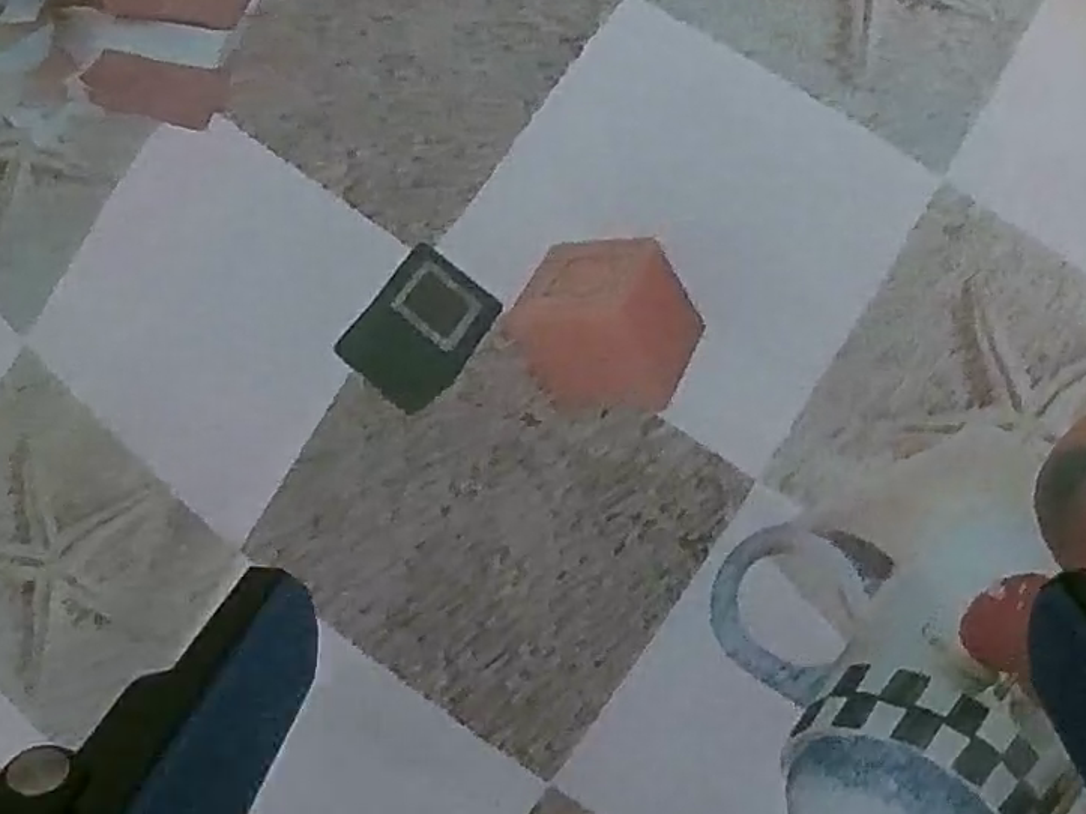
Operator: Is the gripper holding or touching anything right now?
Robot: No, the gripper is open and isn't holding anything.
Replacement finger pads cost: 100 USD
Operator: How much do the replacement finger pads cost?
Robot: They cost 100 USD.
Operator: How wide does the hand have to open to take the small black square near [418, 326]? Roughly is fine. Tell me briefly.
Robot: Approximately 25 mm.
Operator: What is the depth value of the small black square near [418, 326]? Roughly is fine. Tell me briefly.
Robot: Roughly 155 mm from the viewpoint.
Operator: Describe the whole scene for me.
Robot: A dark green block and an orange block sit close together on a surface patterned with white and grey-brown squares. The pattern also has printed starfish and a cup with a checkered band. Blue and black gripper fingers show at the lower left and right edges.
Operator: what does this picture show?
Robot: It shows a gripper's view of two small blocks, one dark green and one orange, on a checkered surface with printed pictures.
